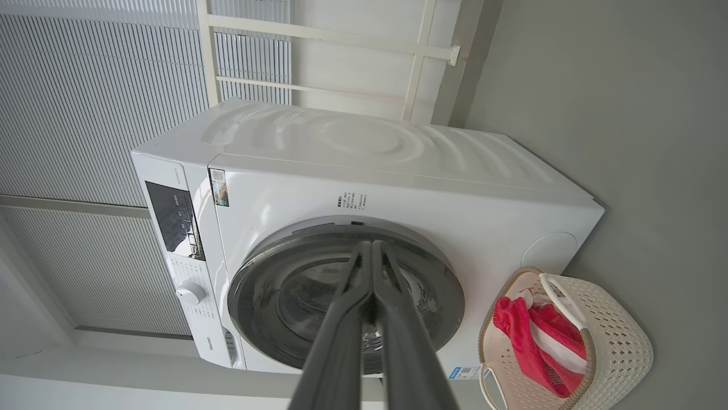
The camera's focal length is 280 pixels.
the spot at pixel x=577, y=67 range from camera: 60.8 cm
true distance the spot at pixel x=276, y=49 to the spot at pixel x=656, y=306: 141.9 cm
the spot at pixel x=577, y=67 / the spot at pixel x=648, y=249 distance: 43.7 cm
